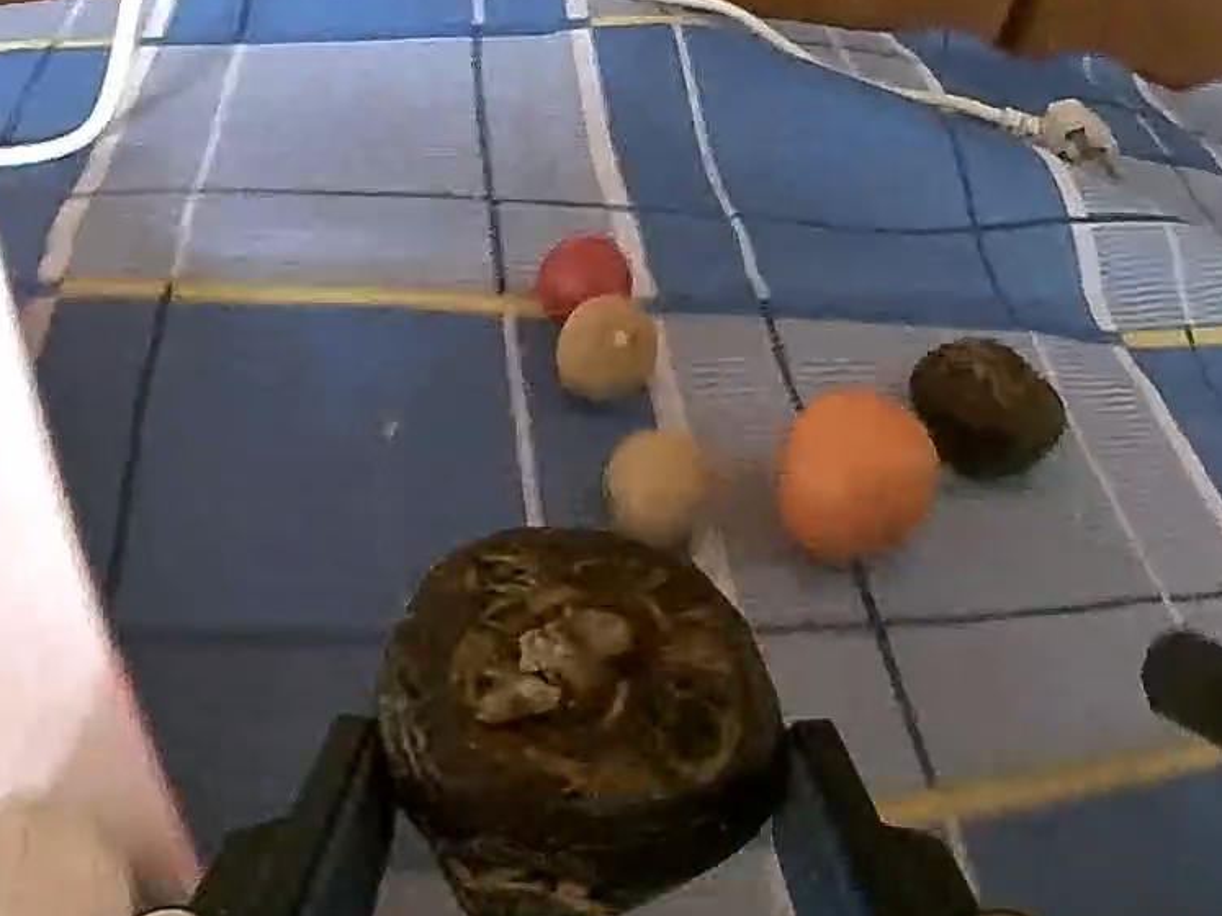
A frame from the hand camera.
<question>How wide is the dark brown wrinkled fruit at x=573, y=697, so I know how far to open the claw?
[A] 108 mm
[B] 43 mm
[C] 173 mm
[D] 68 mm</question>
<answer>B</answer>
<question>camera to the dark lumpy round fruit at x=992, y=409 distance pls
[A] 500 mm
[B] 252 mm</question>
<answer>B</answer>
